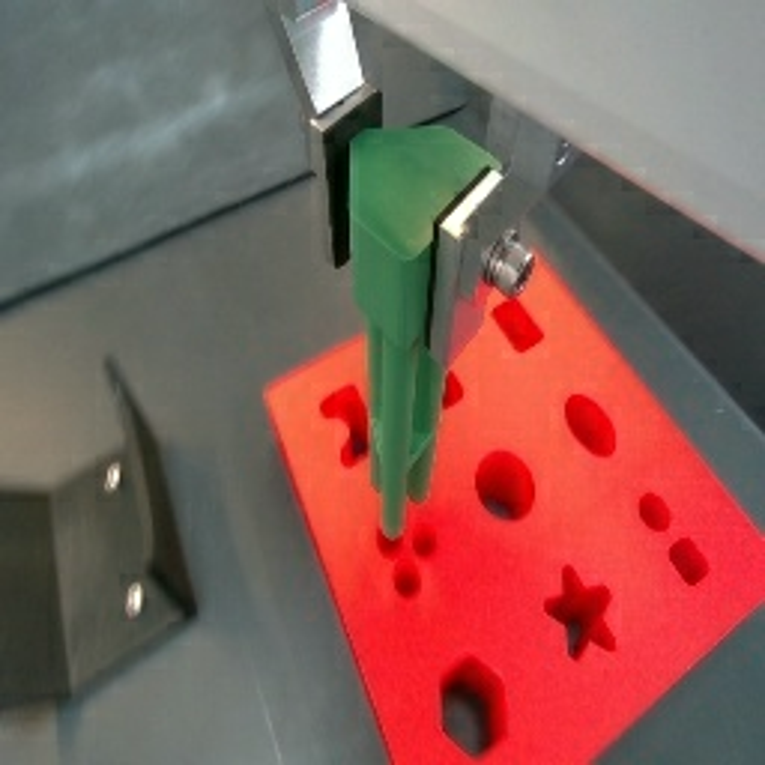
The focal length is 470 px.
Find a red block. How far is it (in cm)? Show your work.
Location: (572, 557)
Edges: (339, 606), (698, 458)
Size in the image = sqrt((698 - 339)^2 + (606 - 458)^2) = 388 px
Real size: about 22.9 cm
Depth = focal length * real size / size in the image = 470 * 22.9 / 388 = 27.7 cm
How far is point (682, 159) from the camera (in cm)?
6.4
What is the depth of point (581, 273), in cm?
42.9
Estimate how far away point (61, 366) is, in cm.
39.4
